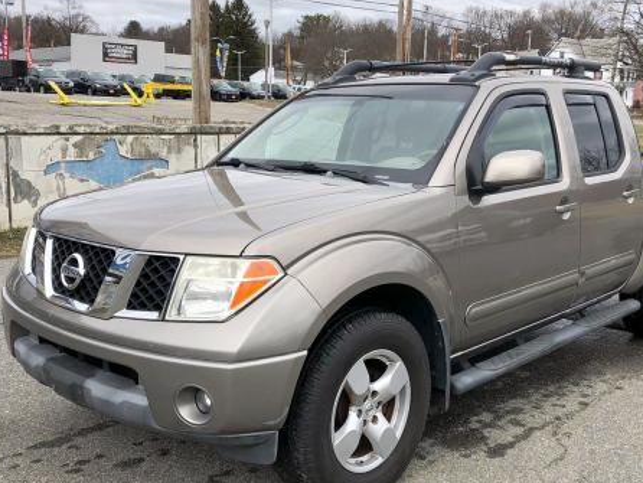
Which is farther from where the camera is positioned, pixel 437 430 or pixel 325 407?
pixel 437 430

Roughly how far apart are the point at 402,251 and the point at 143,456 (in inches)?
62.7

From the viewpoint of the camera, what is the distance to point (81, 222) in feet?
10.5

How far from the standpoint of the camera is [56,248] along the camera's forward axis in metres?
3.26

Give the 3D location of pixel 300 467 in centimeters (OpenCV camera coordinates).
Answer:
(-8, 86, 291)

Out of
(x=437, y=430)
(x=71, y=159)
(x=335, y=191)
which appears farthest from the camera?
(x=71, y=159)

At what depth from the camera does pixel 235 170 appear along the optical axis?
13.5 ft

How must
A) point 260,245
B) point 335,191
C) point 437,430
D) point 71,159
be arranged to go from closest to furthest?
point 260,245 → point 335,191 → point 437,430 → point 71,159

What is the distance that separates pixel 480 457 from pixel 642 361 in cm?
209

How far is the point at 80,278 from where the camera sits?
10.0 feet

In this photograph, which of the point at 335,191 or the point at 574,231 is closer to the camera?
the point at 335,191

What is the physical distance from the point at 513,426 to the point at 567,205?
123 cm

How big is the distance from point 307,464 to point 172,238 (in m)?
0.99

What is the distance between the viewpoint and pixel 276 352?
2.71 metres

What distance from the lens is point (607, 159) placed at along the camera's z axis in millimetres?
4688

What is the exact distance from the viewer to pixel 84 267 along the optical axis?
306cm

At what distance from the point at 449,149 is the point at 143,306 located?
1621mm

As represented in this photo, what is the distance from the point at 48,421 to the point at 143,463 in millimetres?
747

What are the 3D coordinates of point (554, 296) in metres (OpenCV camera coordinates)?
(1.28, 0.30, 4.16)

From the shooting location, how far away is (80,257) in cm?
307

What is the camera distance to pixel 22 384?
179 inches

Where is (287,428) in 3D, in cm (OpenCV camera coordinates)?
(-13, 71, 291)
